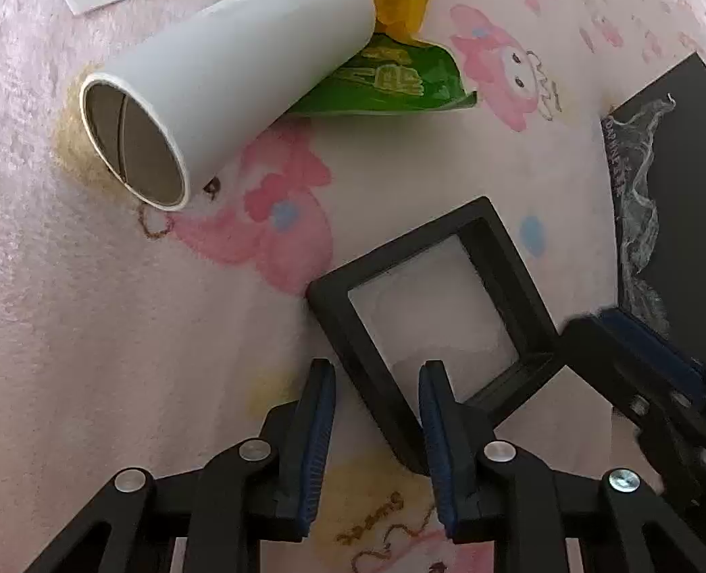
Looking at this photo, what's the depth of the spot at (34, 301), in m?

0.081 m.

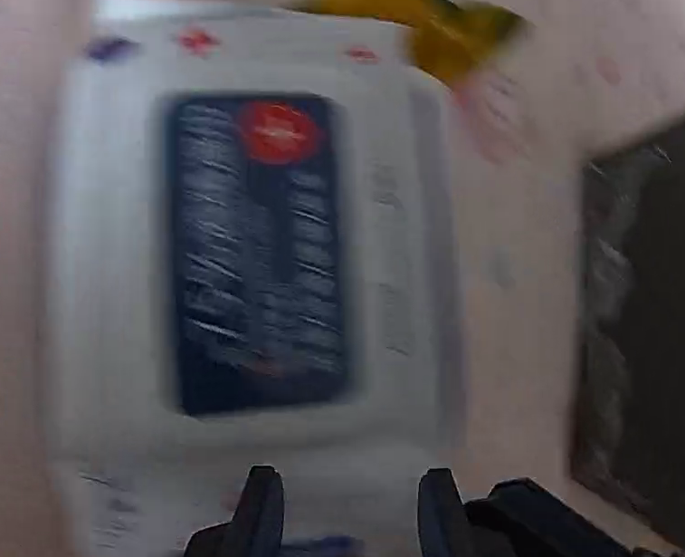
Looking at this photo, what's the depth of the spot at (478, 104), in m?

0.264 m.

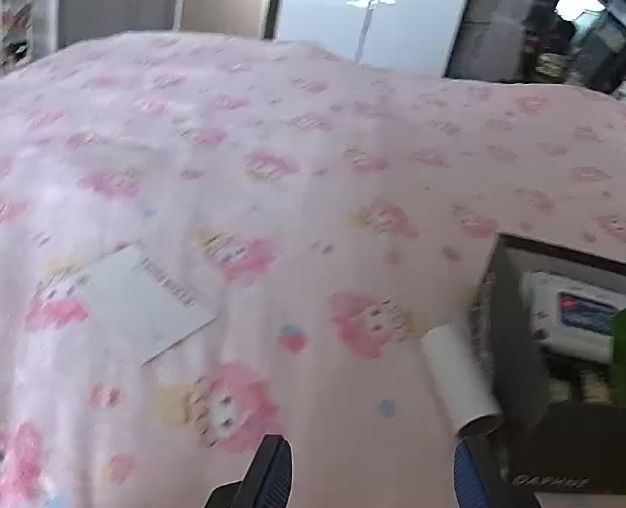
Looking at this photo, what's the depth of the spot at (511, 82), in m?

1.894 m.

